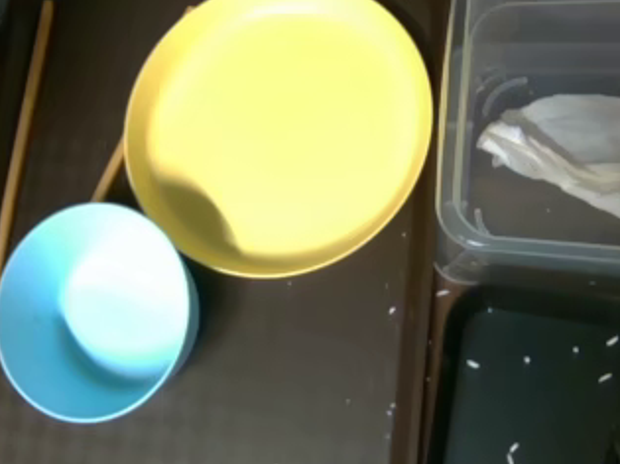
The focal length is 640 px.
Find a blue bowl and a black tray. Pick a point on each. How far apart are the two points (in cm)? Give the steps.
Blue bowl: at (95, 321), depth ≈ 39.6 cm
Black tray: at (536, 406), depth ≈ 33.0 cm
Difference in the image plane ≈ 25.0 cm
Depth difference = 39.6 - 33.0 = 6.6 cm
Straight-line distance = √(difference in the image plane² + depth difference²) = √(25.0² + 6.6²) = 25.9 cm
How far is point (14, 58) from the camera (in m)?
0.45
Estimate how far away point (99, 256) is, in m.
0.39
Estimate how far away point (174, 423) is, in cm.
37.4
